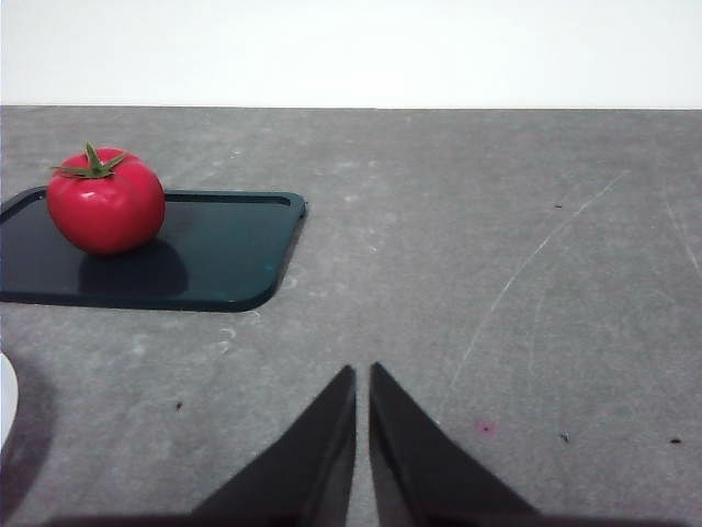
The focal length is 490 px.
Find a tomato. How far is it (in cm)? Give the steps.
Location: (105, 200)
Edges: (59, 230), (151, 171)
Size in pixels = sqrt((151 - 59)**2 + (230 - 171)**2) = 109 px
Physical size ~ 7.5 cm
Distance = focal length * physical size / size in pixels = 490 * 7.5 / 109 = 33.7 cm
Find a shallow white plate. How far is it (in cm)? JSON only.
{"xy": [8, 379], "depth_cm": 25.9}
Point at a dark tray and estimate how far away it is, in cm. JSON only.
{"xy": [217, 255], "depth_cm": 37.7}
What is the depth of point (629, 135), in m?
0.587
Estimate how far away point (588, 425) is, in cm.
24.8
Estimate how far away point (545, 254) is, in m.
0.378
